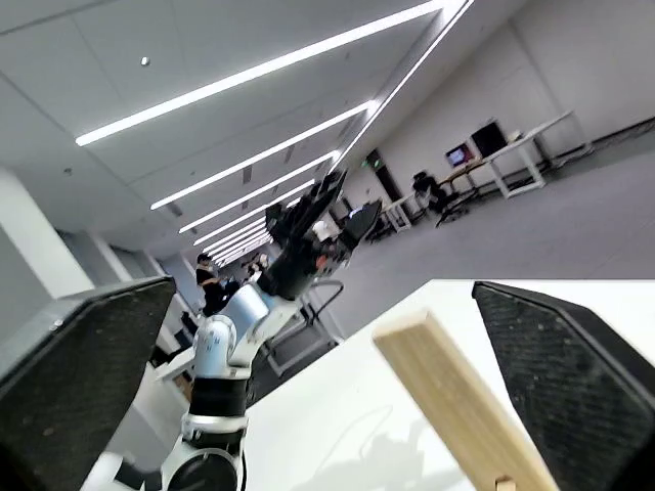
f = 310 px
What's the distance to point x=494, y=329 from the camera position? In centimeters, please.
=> 8.6 cm
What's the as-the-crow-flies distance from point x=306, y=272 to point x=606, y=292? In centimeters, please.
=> 44.8 cm
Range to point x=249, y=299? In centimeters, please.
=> 34.6 cm
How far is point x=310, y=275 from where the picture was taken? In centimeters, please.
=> 32.4 cm
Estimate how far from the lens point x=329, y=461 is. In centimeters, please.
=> 44.5 cm
